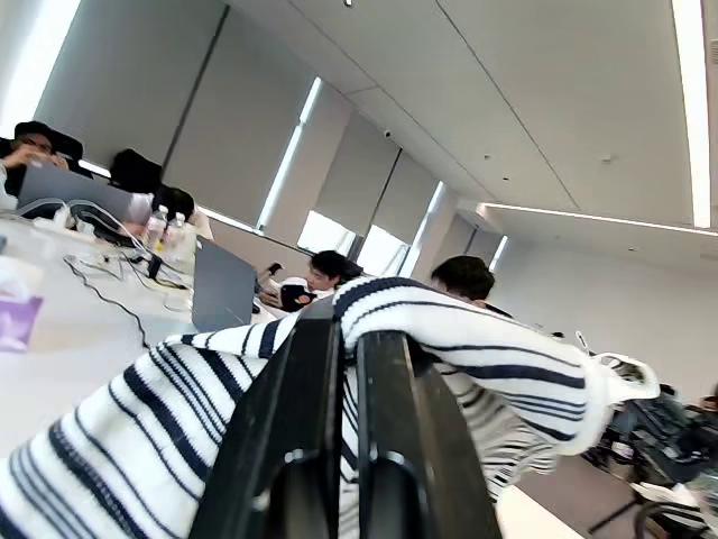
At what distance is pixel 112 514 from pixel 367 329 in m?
0.095

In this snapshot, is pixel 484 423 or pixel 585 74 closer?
pixel 484 423

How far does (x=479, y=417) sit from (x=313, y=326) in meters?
0.067

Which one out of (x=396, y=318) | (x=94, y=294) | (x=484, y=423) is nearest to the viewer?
(x=396, y=318)

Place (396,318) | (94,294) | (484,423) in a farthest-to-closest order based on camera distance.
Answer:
1. (94,294)
2. (484,423)
3. (396,318)

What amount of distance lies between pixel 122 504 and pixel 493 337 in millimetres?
116

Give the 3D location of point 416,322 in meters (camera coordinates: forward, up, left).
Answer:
(0.081, -0.008, -0.013)

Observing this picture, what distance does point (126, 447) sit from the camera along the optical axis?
4.01 inches

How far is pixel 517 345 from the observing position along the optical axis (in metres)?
0.092

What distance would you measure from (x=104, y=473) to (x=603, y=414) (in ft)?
0.478

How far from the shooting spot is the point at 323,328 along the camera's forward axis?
3.07 inches

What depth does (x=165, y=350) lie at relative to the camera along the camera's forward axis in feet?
0.355

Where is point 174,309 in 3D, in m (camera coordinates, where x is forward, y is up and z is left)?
(0.898, -0.056, 0.493)

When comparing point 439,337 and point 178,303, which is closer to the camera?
point 439,337

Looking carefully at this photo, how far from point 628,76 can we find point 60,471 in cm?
287.1

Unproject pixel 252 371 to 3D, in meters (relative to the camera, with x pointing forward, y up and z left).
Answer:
(0.104, -0.025, 0.033)

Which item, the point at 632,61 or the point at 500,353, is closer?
the point at 500,353

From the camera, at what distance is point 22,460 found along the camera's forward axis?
101mm

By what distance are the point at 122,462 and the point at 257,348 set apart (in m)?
0.052

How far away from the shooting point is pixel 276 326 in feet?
0.339

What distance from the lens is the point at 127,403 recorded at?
0.105 meters

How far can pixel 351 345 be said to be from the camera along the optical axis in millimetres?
79

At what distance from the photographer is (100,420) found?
0.340 ft
